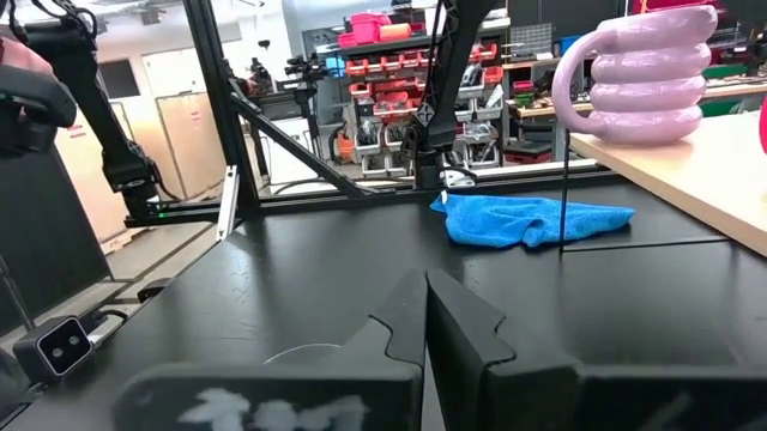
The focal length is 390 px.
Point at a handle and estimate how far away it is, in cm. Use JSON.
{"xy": [601, 37], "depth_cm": 31.6}
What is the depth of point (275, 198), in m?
0.802
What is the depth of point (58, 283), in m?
2.385
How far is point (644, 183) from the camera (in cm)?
27.8
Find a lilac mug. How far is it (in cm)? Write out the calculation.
Pixel: (651, 47)
Opposite edges: (555, 75), (700, 75)
Span in the image = 700 - 555 = 145 px
Actual span ≈ 11.3 cm
Distance from the camera = focal length * actual span / span in the image = 390 * 11.3 / 145 = 30.4 cm
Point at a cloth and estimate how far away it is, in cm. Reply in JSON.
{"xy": [499, 222], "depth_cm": 54.4}
